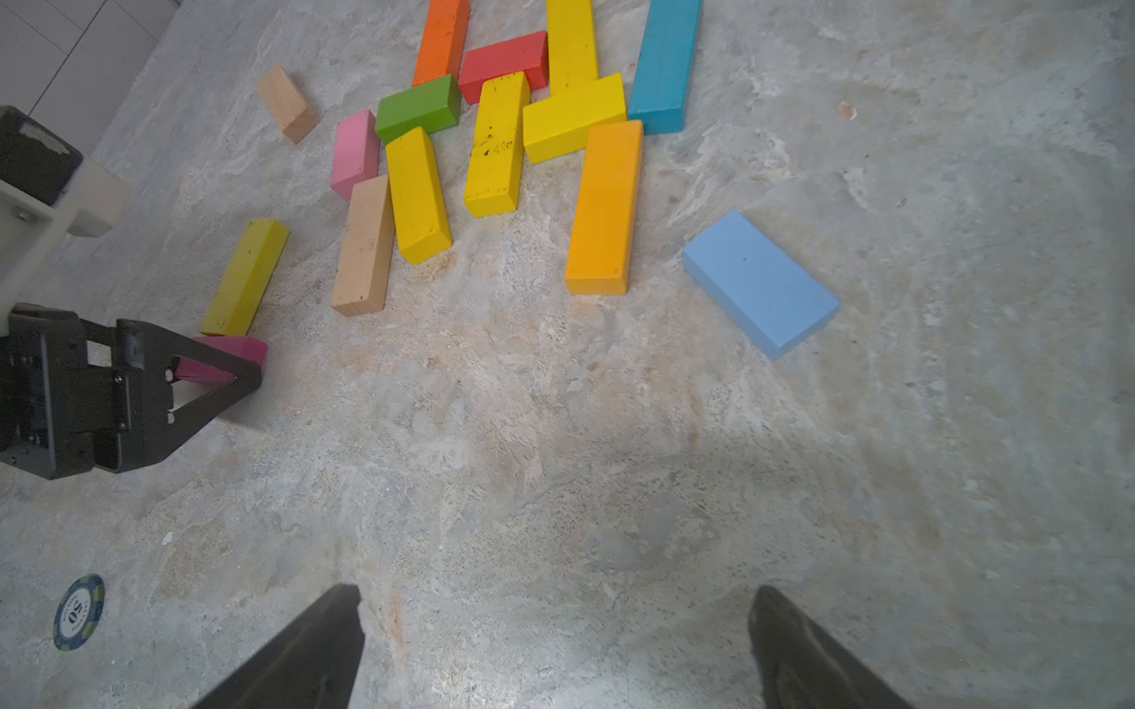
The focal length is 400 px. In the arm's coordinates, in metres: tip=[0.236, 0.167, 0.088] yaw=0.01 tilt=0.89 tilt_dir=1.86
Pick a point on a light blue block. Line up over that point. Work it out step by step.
Light blue block: pixel (766, 291)
Where the gripper would land: (615, 579)
Gap right in the image ≈ 0.073 m
Gap up in the image ≈ 0.104 m
Image right, in the arm's axes = (cos(yaw), sin(yaw)) = (cos(0.01), sin(0.01)) = (1.000, 0.010)
Image up, in the arm's axes = (-sin(yaw), cos(yaw)) = (-0.010, 1.000)
Move = gap right × image right + gap up × image up = 0.073 × (1.000, 0.010) + 0.104 × (-0.010, 1.000) = (0.072, 0.105) m
Goal = tip + move = (0.236, 0.167) + (0.072, 0.105) = (0.308, 0.272) m
Length of the move = √(0.072² + 0.105²) = 0.127 m
Lined up before the move (within 0.02 m)? 0.127 ≥ 0.02, so no
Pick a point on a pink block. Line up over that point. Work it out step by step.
Pink block: pixel (356, 139)
Where the gripper would land: (615, 579)
Gap right in the image ≈ -0.174 m
Gap up in the image ≈ 0.275 m
Image right, in the arm's axes = (cos(yaw), sin(yaw)) = (cos(0.01), sin(0.01)) = (1.000, 0.010)
Image up, in the arm's axes = (-sin(yaw), cos(yaw)) = (-0.010, 1.000)
Move = gap right × image right + gap up × image up = -0.174 × (1.000, 0.010) + 0.275 × (-0.010, 1.000) = (-0.177, 0.273) m
Goal = tip + move = (0.236, 0.167) + (-0.177, 0.273) = (0.059, 0.440) m
Length of the move = √((-0.177)² + 0.273²) = 0.325 m
Lined up before the move (within 0.02 m)? 0.325 ≥ 0.02, so no
